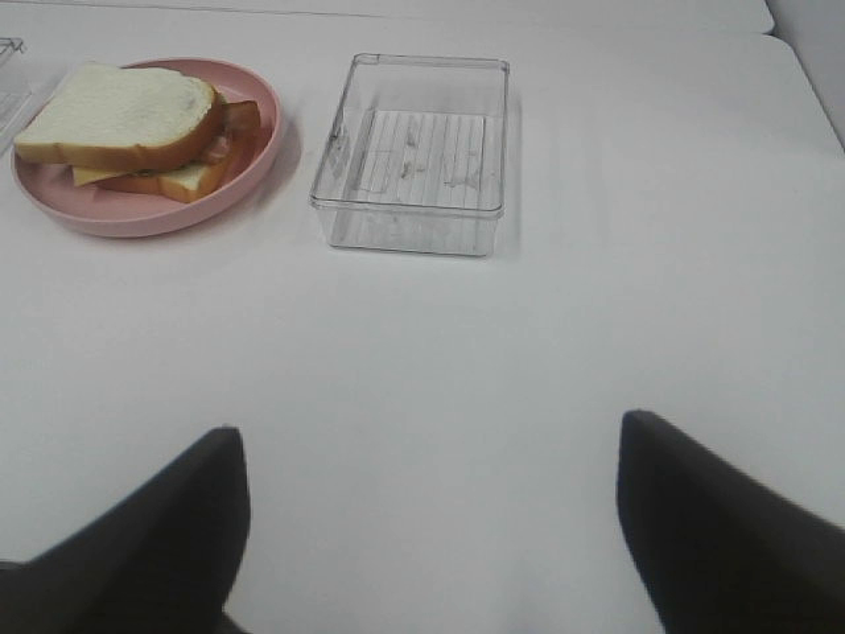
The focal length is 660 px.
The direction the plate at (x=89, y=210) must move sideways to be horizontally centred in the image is right.
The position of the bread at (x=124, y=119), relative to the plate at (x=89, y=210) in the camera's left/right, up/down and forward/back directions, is 31 mm right, 67 mm up and 9 mm back.
